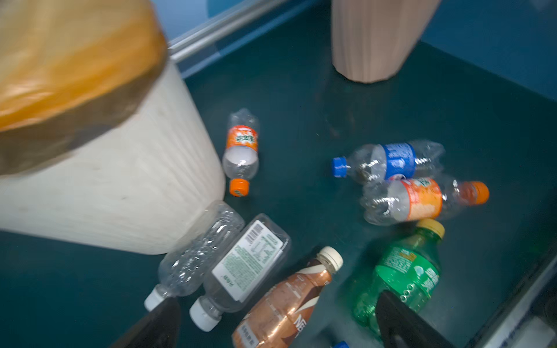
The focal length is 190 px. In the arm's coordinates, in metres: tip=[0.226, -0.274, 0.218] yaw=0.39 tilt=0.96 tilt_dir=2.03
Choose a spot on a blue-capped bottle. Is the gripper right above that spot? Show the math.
Blue-capped bottle: pixel (409, 160)
Going straight down, the gripper lands at: (284, 304)
Offset right in the picture: about 0.190 m
Offset up in the picture: about 0.171 m
Picture right, in the arm's axes = (cos(yaw), sin(yaw)) = (cos(0.39), sin(0.39)) = (0.925, 0.380)
Picture up, in the arm's axes = (-sin(yaw), cos(yaw)) = (-0.380, 0.925)
Move = offset right * picture right + offset up * picture up = 0.190 * (0.925, 0.380) + 0.171 * (-0.380, 0.925) = (0.111, 0.230) m
Target = tip + move = (0.226, -0.274) + (0.111, 0.230) = (0.337, -0.044) m
Distance to move = sqrt(0.111^2 + 0.230^2) = 0.255 m
Lined up (within 0.02 m)? 0.255 >= 0.02, so no
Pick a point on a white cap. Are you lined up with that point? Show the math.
White cap: pixel (202, 319)
Going straight down, the gripper lands at: (284, 304)
Offset right in the picture: about -0.103 m
Offset up in the picture: about -0.014 m
Picture right, in the arm's axes = (cos(yaw), sin(yaw)) = (cos(0.39), sin(0.39)) = (0.925, 0.380)
Picture up, in the arm's axes = (-sin(yaw), cos(yaw)) = (-0.380, 0.925)
Move = offset right * picture right + offset up * picture up = -0.103 * (0.925, 0.380) + (-0.014) * (-0.380, 0.925) = (-0.090, -0.052) m
Target = tip + move = (0.226, -0.274) + (-0.090, -0.052) = (0.136, -0.326) m
Distance to move = sqrt((-0.090)^2 + (-0.052)^2) = 0.104 m
Lined up (within 0.02 m)? 0.104 >= 0.02, so no
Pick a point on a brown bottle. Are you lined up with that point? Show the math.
Brown bottle: pixel (277, 318)
Going straight down, the gripper lands at: (284, 304)
Offset right in the picture: about -0.008 m
Offset up in the picture: about -0.013 m
Picture right, in the arm's axes = (cos(yaw), sin(yaw)) = (cos(0.39), sin(0.39)) = (0.925, 0.380)
Picture up, in the arm's axes = (-sin(yaw), cos(yaw)) = (-0.380, 0.925)
Move = offset right * picture right + offset up * picture up = -0.008 * (0.925, 0.380) + (-0.013) * (-0.380, 0.925) = (-0.002, -0.015) m
Target = tip + move = (0.226, -0.274) + (-0.002, -0.015) = (0.224, -0.289) m
Distance to move = sqrt((-0.002)^2 + (-0.015)^2) = 0.015 m
Lined up (within 0.02 m)? 0.015 < 0.02, so yes
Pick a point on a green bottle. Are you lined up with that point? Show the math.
Green bottle: pixel (407, 272)
Going straight down, the gripper lands at: (284, 304)
Offset right in the picture: about 0.141 m
Offset up in the picture: about 0.027 m
Picture right, in the arm's axes = (cos(yaw), sin(yaw)) = (cos(0.39), sin(0.39)) = (0.925, 0.380)
Picture up, in the arm's axes = (-sin(yaw), cos(yaw)) = (-0.380, 0.925)
Move = offset right * picture right + offset up * picture up = 0.141 * (0.925, 0.380) + 0.027 * (-0.380, 0.925) = (0.120, 0.079) m
Target = tip + move = (0.226, -0.274) + (0.120, 0.079) = (0.346, -0.195) m
Distance to move = sqrt(0.120^2 + 0.079^2) = 0.144 m
Lined up (within 0.02 m)? 0.144 >= 0.02, so no
